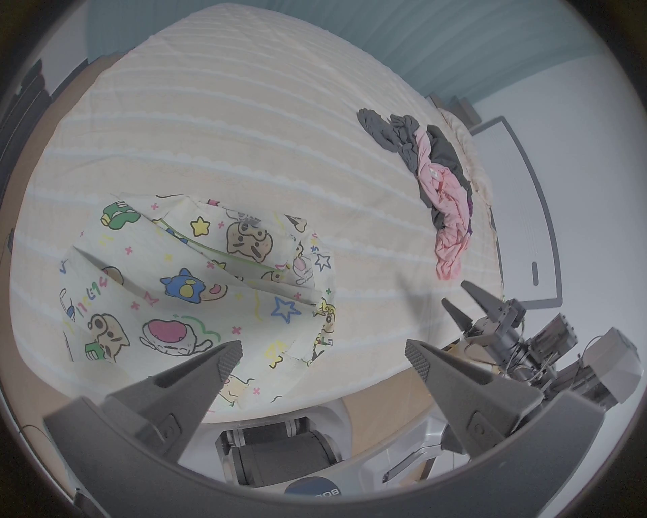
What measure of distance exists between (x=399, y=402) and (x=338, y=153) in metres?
1.314

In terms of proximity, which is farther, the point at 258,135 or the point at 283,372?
the point at 258,135

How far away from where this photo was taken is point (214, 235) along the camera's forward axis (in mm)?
174

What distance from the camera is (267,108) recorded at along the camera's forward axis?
0.805 feet

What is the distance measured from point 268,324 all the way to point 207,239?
0.114 m

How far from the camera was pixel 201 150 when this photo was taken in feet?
0.618

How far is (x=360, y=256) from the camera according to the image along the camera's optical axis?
0.289m

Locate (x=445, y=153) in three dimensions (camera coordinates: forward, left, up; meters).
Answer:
(0.453, -0.412, 0.355)

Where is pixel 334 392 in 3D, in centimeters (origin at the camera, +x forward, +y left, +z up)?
(22.9, -1.9, -20.4)

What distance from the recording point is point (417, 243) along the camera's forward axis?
383mm

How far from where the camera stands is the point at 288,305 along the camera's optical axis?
0.546ft

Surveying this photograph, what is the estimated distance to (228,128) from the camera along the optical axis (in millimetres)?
210

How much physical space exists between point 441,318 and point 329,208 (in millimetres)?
411

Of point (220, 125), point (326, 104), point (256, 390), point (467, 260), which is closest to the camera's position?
point (256, 390)

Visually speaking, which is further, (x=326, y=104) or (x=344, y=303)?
(x=326, y=104)

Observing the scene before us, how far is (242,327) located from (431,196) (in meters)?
0.536

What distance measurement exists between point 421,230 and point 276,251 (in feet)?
1.245

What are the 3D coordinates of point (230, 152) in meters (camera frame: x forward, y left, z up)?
(0.208, 0.131, 0.152)

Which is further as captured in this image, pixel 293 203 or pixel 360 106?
pixel 360 106

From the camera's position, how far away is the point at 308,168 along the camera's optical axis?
0.876 feet

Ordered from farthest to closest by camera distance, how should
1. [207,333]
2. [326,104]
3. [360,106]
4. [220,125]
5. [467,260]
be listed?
[467,260], [360,106], [326,104], [220,125], [207,333]

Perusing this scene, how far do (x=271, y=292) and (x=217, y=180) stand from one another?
0.162m

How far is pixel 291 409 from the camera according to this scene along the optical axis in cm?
19.7
